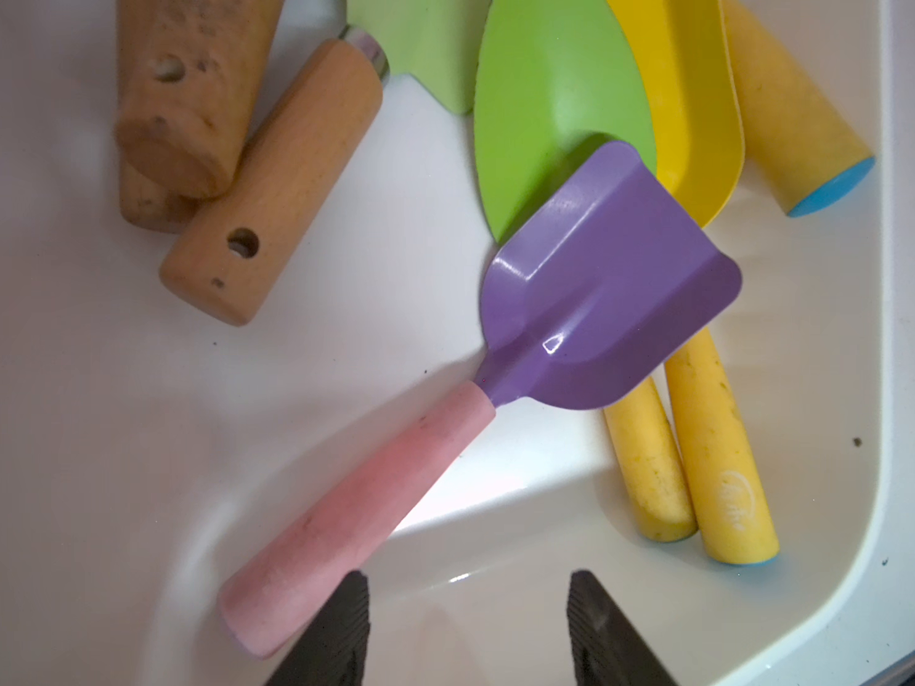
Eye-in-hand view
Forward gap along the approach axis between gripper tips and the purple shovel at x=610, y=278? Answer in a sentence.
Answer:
The along-axis distance from the fingertips to the purple shovel at x=610, y=278 works out to 9.0 cm.
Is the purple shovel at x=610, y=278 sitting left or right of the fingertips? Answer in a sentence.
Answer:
To bring the tool in line with the purple shovel at x=610, y=278, nudge it right.
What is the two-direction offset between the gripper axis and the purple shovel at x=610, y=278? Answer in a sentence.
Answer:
The in-plane displacement from the gripper axis to the purple shovel at x=610, y=278 amounts to 5.4 cm right and 4.5 cm up.
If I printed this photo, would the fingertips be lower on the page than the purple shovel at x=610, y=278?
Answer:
Yes.
